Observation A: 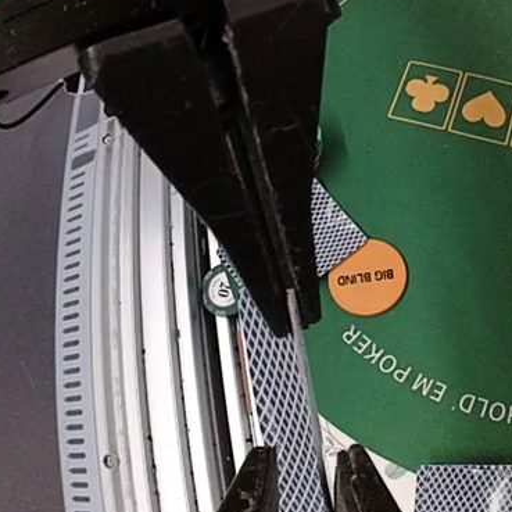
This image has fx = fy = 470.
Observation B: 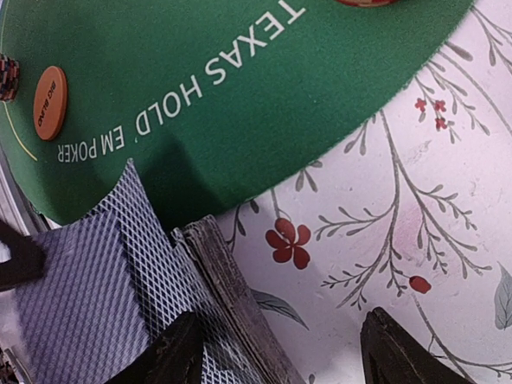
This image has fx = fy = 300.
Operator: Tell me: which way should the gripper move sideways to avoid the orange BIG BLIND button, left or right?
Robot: Right
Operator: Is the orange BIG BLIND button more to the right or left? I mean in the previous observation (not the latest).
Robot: Right
